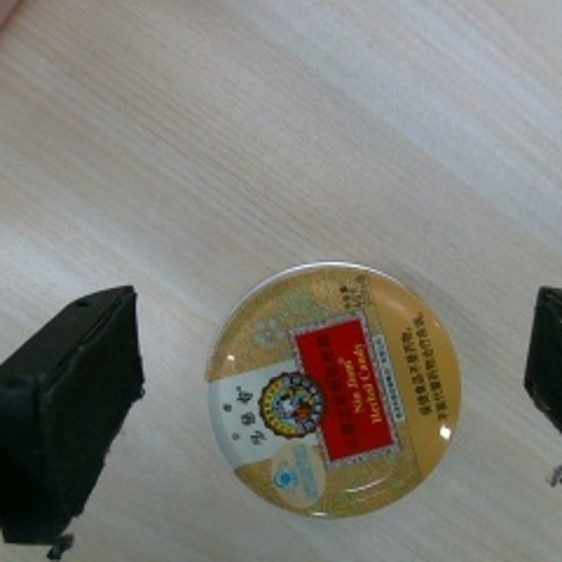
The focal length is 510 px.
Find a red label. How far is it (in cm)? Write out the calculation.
Pixel: (333, 387)
Edge pixels: (327, 326), (362, 453)
Apparent size = sqrt((362 - 327)**2 + (453 - 326)**2) = 132 px
Real size ~ 3.6 cm
Depth = focal length * real size / apparent size = 510 * 3.6 / 132 = 13.9 cm
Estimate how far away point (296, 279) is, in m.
0.136
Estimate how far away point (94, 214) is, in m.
0.157
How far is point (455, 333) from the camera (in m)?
0.163
